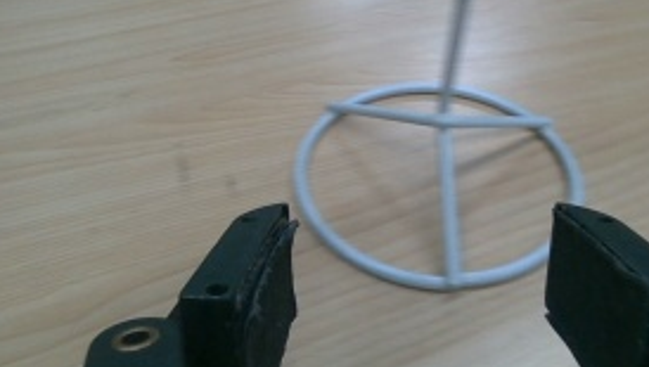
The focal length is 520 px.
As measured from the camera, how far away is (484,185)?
9.55 inches

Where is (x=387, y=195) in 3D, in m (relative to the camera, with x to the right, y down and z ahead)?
(0.030, 0.006, 0.242)

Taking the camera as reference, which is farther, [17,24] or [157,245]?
[17,24]

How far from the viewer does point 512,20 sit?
0.35 m

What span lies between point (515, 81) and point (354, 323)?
186 mm

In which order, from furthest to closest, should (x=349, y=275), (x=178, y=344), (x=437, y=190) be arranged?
1. (x=437, y=190)
2. (x=349, y=275)
3. (x=178, y=344)

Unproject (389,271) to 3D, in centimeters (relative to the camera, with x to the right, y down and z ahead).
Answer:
(2.7, 3.6, 20.6)

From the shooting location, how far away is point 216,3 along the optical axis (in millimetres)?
377

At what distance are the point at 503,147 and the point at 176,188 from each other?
0.16 meters

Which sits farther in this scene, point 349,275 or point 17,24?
point 17,24

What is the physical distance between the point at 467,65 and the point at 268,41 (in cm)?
12.7

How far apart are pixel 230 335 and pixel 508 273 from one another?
159mm

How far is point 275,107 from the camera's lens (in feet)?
0.95

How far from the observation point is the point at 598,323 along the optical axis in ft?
0.26

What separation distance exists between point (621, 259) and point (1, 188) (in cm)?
26.9

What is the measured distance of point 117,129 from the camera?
0.930ft

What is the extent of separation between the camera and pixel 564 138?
264 mm

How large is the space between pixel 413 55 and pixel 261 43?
0.10 meters

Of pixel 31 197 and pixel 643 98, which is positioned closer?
pixel 31 197

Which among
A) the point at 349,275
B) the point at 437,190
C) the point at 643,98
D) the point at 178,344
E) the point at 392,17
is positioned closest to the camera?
the point at 178,344

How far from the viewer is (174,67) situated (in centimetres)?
32.2

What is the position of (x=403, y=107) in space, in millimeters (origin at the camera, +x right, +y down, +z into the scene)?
(45, -42, 286)

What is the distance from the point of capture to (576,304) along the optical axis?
0.281ft
